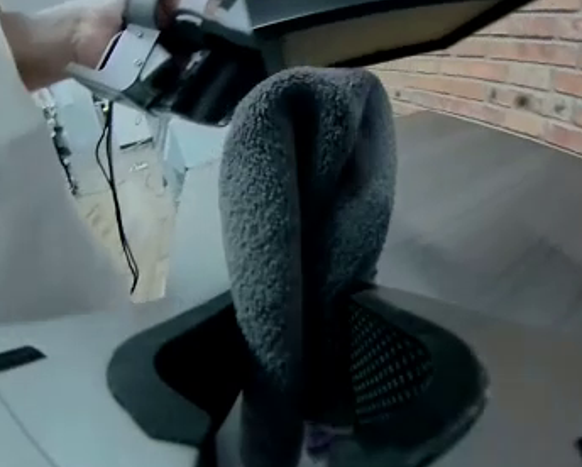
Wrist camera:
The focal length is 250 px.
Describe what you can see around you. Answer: A thick, fuzzy piece of cloth hangs folded over in the centre, with dark gripper parts on both sides of it below. Behind it is a plain grey surface with a brick wall at the upper right. At the upper left, a hand is beside some metal and black equipment, with thin dark cables hanging down.
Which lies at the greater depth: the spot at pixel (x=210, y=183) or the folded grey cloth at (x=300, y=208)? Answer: spot at pixel (x=210, y=183)
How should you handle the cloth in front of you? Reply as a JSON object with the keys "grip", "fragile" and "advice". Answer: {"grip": "pinch a fold between the fingers", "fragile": false, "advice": "Close firmly enough that the soft fabric doesn't slip, then lift it slowly so it doesn't snag."}
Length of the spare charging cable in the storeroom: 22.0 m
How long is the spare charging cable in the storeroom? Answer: 22.0 m
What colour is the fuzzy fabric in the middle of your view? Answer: Dark grey
